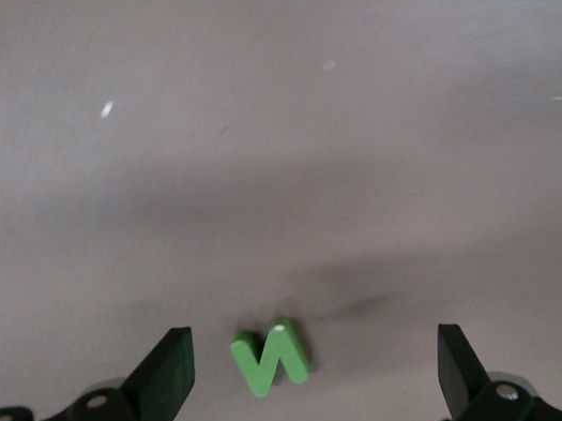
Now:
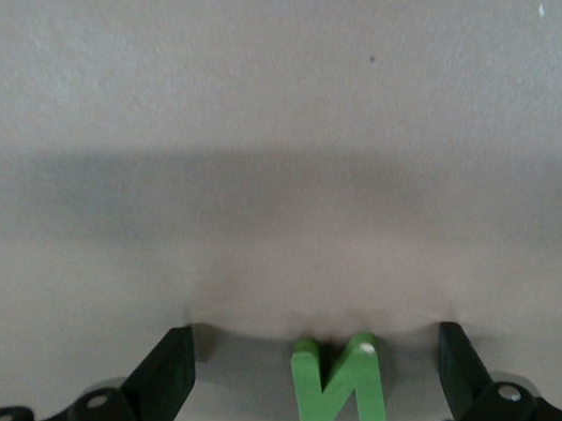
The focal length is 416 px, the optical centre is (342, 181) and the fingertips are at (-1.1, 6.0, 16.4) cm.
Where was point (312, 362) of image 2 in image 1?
[246, 345]
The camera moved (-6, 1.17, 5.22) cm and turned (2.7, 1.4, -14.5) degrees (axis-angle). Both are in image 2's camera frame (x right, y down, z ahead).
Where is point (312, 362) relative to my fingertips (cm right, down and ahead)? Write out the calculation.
In image 1: (246, 345)
Lens distortion: small
With the camera's turn undone = (246, 345) rotated by (-2.7, -1.4, 14.5) degrees = (192, 338)
Shift in x = 192 - 312 = -120 px
Pixels from centre = 192 - 342 = -150 px
Depth = (focal length · move right - pixels from centre · move ahead) / shift = (416 · (-6) - (-150) · 5.22) / (-120) = (-2496 - (-783)) / (-120) = -1713 / (-120) = 14.3 cm
Right of the camera = (x - centre x) · depth / focal length = (312 - 342) · 14.3 / 416 = -1.0 cm
Down from the camera = (y - centre y) · depth / focal length = (362 - 181) · 14.3 / 416 = 6.2 cm
Offset = (right, down, depth) - fingertips = (-1.0, 6.2, 14.3) - (-1.1, 6.0, 16.4) = (0.1, 0.2, -2.1) cm
Would closing now pinch that exact spot? yes
